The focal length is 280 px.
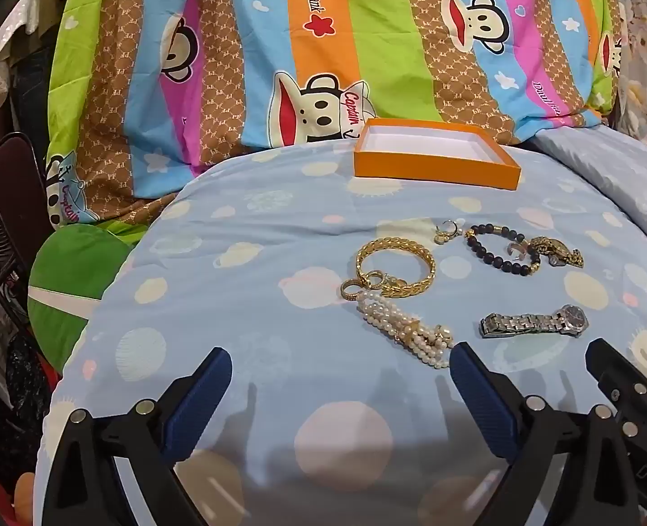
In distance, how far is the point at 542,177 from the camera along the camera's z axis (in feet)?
0.976

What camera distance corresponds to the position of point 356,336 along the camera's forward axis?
6.30 inches

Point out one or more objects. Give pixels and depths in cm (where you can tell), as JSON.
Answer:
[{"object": "silver watch", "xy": [535, 324], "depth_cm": 13.4}, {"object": "gold braided bracelet", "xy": [395, 265]}, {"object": "pearl bracelet", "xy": [406, 331]}, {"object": "open orange box", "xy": [433, 166], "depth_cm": 28.7}, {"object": "striped cartoon-monkey blanket", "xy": [293, 64], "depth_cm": 43.8}, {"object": "dark bead bracelet", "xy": [504, 249]}]

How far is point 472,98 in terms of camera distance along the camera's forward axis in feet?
1.478

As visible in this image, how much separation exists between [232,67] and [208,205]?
398 millimetres

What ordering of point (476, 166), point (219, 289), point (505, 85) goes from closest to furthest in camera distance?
point (219, 289), point (476, 166), point (505, 85)

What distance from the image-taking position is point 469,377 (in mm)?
85

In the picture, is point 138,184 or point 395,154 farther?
point 138,184

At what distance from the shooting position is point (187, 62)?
47.9cm

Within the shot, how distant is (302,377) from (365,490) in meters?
0.071

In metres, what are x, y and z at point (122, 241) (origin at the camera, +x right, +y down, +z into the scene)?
(-0.390, -0.042, 0.434)

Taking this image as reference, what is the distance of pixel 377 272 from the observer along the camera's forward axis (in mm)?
194

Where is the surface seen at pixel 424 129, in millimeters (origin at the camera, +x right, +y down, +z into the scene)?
(173, -235, 425)

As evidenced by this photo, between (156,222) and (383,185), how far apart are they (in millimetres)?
287

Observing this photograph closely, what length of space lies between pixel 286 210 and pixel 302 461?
22.9cm

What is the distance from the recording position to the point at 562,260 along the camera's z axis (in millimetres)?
176

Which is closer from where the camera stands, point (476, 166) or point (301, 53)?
point (476, 166)

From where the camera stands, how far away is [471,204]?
0.829ft
